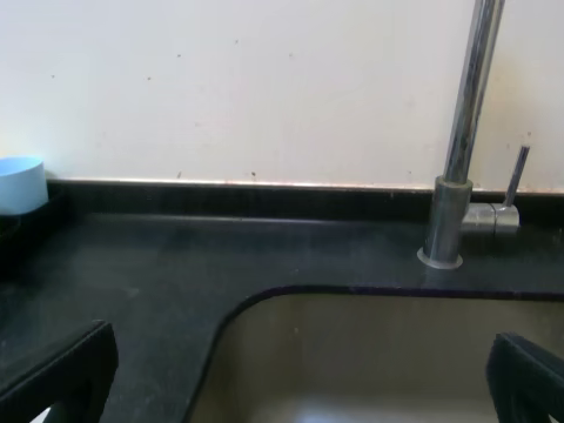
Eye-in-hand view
**For 'the gripper does not have the faucet on its ___ side' to be accurate in the camera view, which word goes in the blank, left or right?**
left

**Would a small move of the gripper to the camera's left take it farther from the faucet?**
yes

